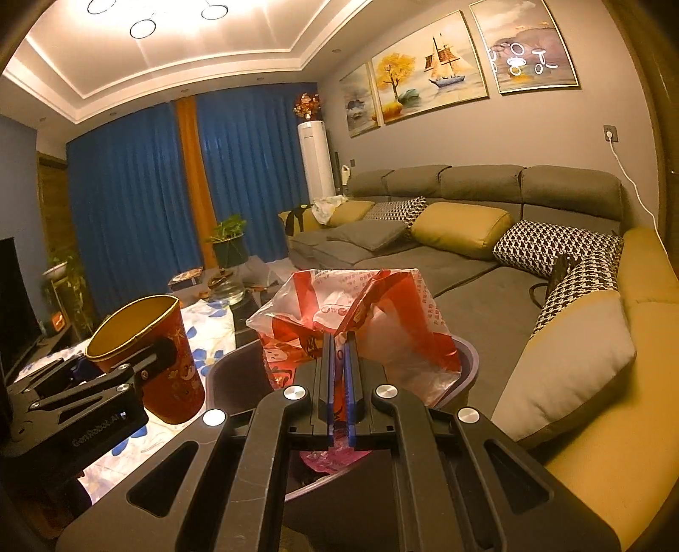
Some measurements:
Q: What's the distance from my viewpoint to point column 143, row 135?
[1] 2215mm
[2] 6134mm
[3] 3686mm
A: [1]
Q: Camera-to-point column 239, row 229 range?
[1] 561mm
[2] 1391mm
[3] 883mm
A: [2]
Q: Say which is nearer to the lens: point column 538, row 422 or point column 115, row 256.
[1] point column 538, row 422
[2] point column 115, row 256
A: [1]
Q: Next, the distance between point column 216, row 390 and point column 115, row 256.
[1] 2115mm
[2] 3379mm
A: [2]
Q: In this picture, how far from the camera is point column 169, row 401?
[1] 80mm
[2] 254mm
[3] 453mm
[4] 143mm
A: [4]
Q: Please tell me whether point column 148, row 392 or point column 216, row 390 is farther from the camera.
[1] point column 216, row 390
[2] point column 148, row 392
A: [1]
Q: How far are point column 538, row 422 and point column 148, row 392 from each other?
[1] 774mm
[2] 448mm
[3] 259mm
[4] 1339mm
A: [2]
